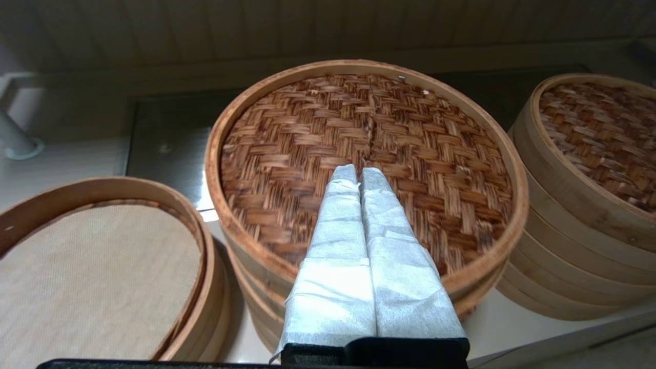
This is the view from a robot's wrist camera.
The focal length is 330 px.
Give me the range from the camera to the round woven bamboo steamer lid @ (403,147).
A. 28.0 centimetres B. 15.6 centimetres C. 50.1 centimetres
A. 28.0 centimetres
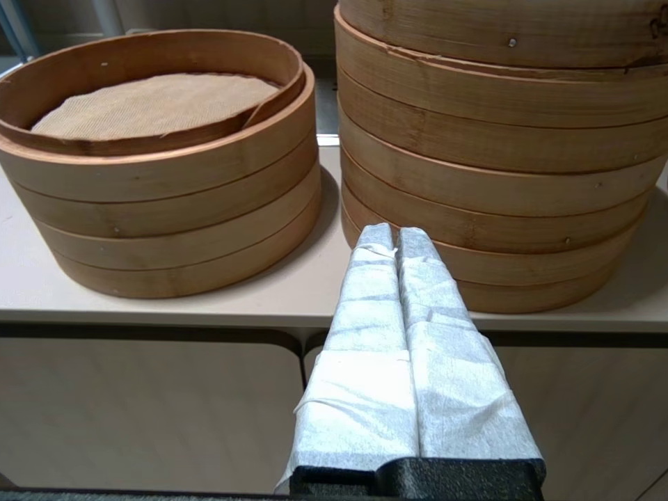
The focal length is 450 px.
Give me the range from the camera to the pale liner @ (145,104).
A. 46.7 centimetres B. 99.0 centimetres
A. 46.7 centimetres
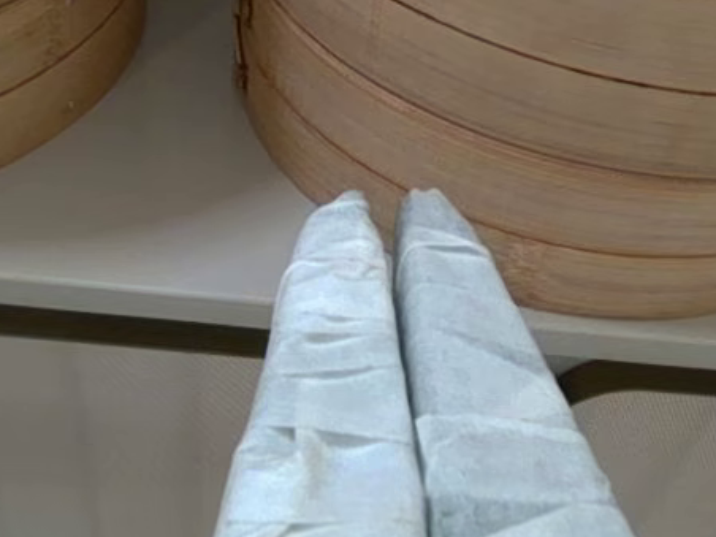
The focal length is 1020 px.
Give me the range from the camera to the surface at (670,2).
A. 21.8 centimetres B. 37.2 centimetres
A. 21.8 centimetres
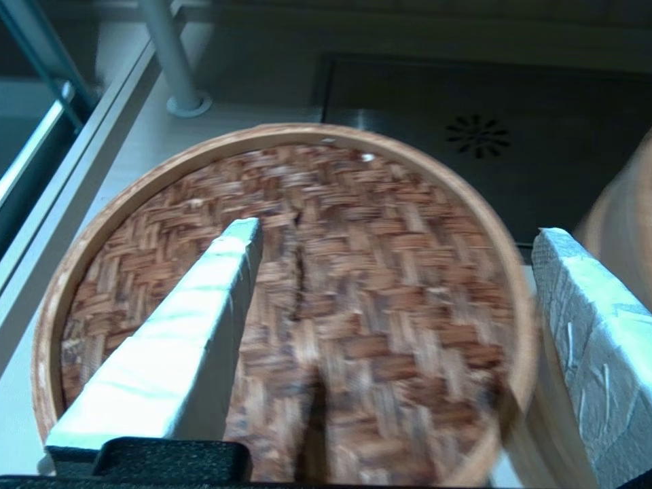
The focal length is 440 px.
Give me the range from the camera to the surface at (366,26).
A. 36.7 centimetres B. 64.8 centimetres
B. 64.8 centimetres
